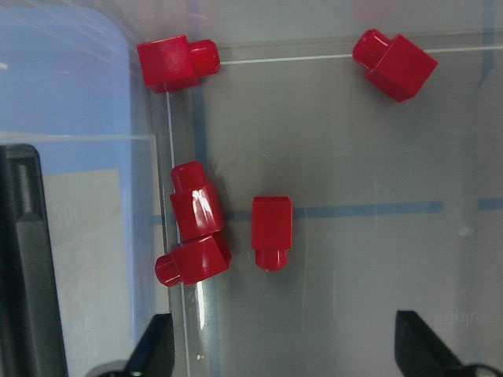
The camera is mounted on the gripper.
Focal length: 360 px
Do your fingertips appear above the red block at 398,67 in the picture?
No.

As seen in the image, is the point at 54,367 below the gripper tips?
Yes.

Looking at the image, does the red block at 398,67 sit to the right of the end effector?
Yes

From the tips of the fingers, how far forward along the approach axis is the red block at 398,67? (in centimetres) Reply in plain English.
Measured along the approach axis, the fingertips are short of the red block at 398,67 by 12.3 centimetres.

